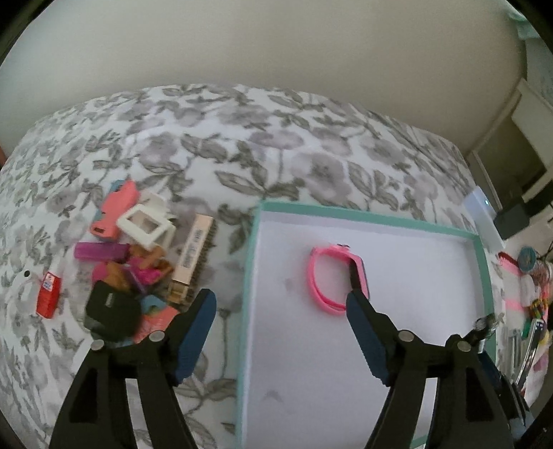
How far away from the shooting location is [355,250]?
0.205 metres

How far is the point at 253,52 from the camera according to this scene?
12.62 inches

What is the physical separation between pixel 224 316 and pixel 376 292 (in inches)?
5.50

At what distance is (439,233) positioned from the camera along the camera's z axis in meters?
0.211

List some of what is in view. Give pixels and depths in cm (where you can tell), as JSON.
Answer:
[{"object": "small red box", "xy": [48, 294]}, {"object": "teal-rimmed white tray", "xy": [370, 217], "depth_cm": 19.9}, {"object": "pink wristband watch", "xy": [322, 279], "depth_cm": 18.8}, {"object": "grey floral bedspread", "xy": [245, 151], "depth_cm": 25.0}]

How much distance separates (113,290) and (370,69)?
0.500 m

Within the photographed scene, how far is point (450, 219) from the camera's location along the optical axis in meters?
0.247

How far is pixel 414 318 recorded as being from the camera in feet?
0.574

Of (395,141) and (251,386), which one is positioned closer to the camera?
(251,386)

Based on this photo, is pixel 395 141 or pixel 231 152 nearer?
pixel 231 152

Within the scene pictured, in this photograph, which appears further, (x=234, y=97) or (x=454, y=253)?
(x=234, y=97)

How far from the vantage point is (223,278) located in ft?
0.603

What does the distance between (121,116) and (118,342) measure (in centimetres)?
37.3

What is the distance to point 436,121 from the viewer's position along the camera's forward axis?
367 millimetres

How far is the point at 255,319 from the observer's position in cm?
16.7

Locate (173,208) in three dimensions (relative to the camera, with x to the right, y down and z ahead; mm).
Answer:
(-107, -17, 211)

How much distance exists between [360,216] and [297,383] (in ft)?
0.527

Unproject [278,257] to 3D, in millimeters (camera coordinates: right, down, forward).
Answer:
(2, 30, 195)
